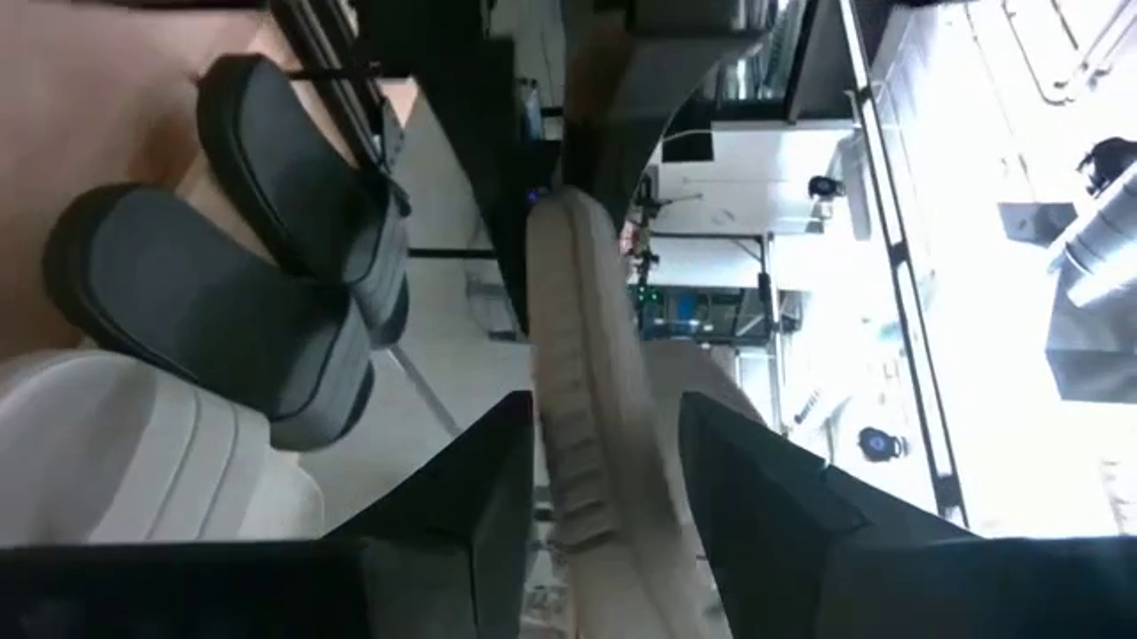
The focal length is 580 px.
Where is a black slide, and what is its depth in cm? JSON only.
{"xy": [174, 299], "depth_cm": 30.5}
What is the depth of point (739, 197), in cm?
532.6
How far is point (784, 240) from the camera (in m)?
5.201
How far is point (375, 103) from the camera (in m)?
0.612
